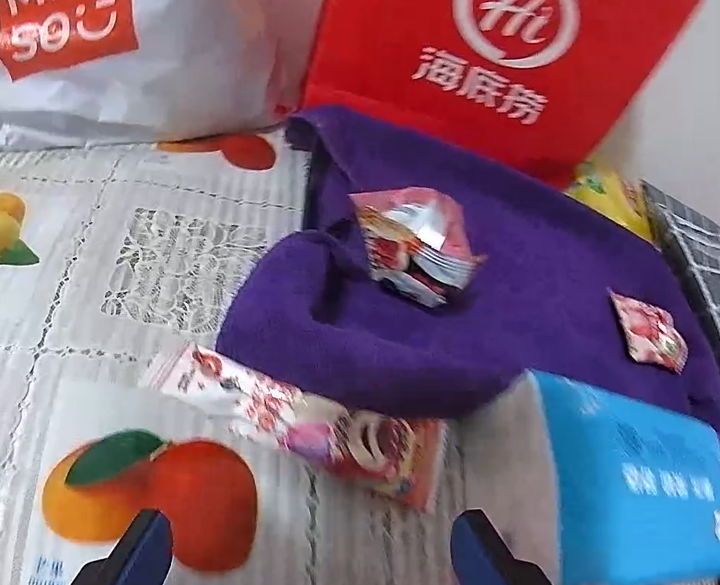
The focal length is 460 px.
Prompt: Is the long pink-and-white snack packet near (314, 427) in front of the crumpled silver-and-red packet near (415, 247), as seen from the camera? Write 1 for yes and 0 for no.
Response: 1

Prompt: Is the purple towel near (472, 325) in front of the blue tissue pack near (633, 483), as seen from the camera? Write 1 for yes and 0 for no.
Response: 0

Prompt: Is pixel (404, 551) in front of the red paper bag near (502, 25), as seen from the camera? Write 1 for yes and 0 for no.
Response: 1

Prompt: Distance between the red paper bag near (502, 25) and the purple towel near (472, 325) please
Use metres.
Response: 0.205

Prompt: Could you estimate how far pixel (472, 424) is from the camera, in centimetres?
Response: 19.8

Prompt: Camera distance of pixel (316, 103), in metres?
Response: 0.310

